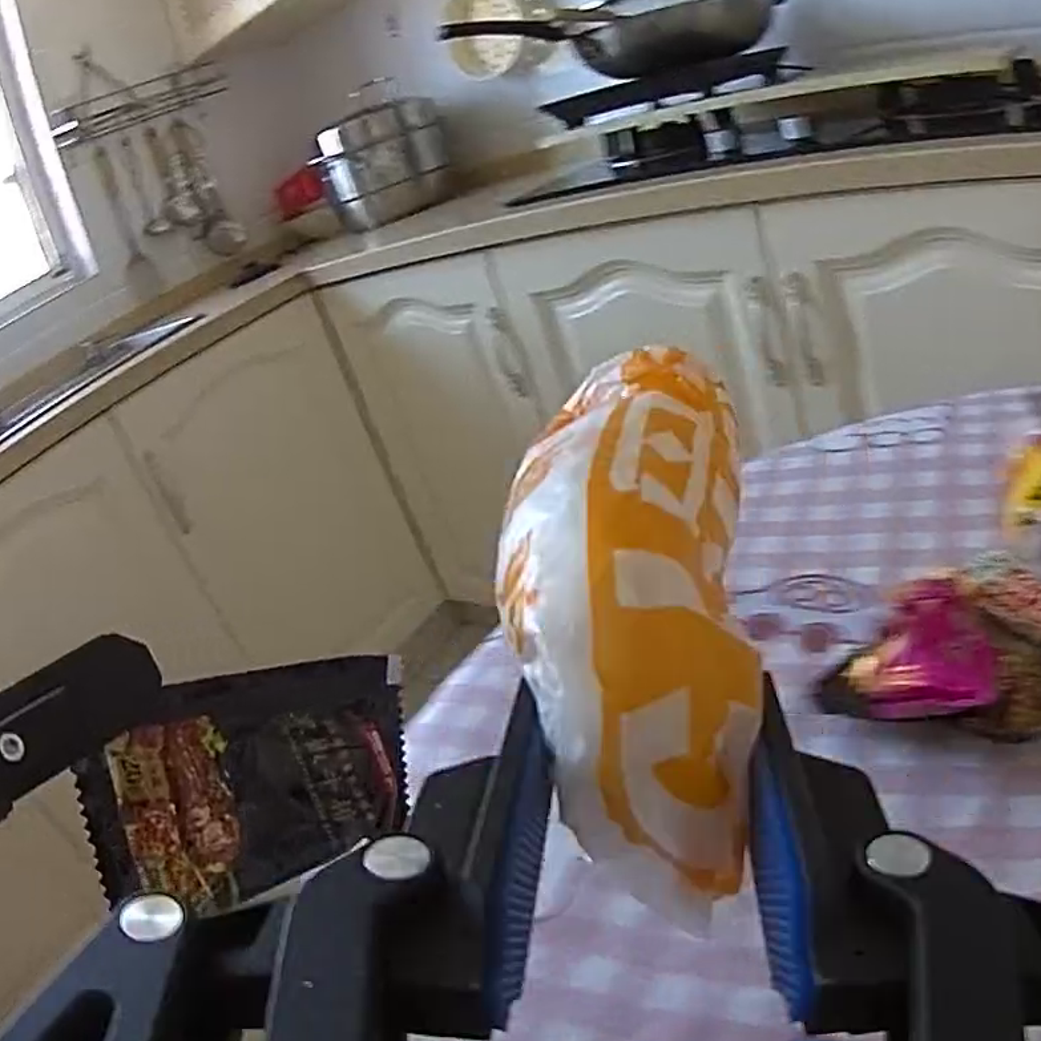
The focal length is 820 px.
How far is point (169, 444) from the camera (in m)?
1.097
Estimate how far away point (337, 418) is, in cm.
138.0
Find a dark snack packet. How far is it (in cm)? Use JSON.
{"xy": [265, 773], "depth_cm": 16.8}
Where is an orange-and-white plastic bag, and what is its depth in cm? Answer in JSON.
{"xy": [626, 497], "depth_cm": 12.9}
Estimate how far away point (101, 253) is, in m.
1.449
